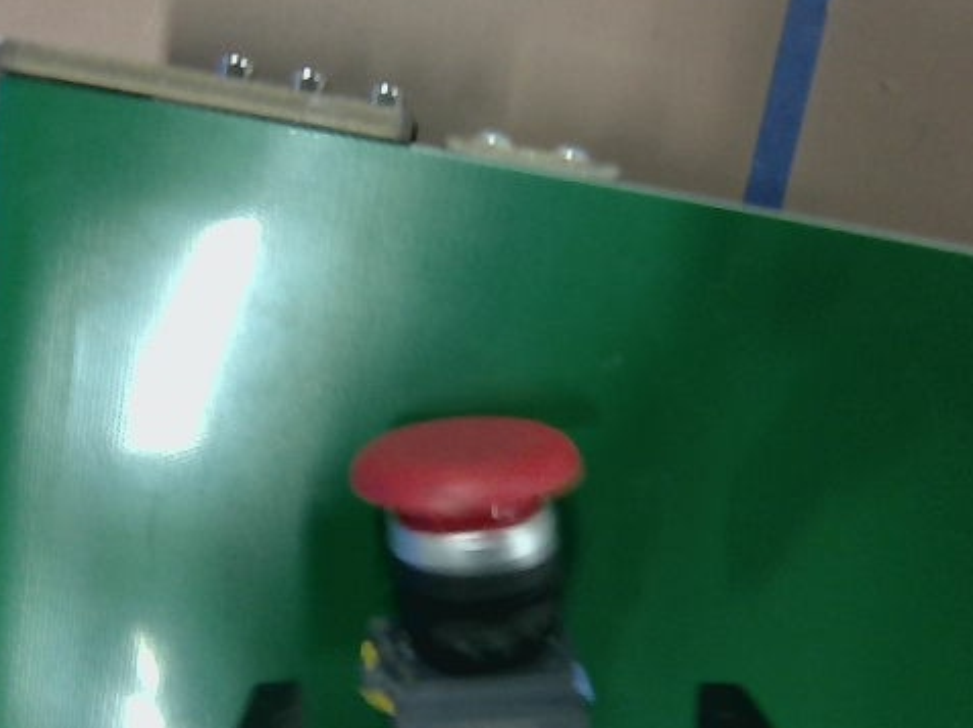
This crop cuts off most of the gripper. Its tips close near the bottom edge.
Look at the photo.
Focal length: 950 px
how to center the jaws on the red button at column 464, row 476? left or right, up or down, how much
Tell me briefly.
The offset is 0.8 cm left and 4.1 cm up.
